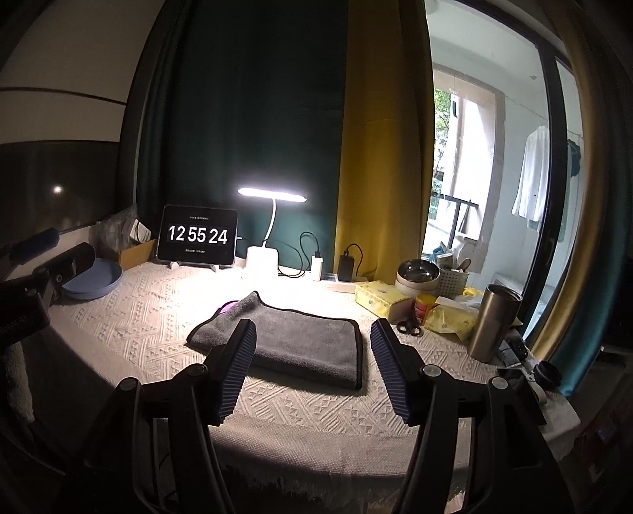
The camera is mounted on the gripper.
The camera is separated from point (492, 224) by 1.950 meters.
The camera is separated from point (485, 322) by 0.386 meters.
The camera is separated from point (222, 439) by 0.215 meters.
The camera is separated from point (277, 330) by 0.451 meters.
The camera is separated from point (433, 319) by 0.506 meters.
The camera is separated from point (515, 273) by 1.903 meters.
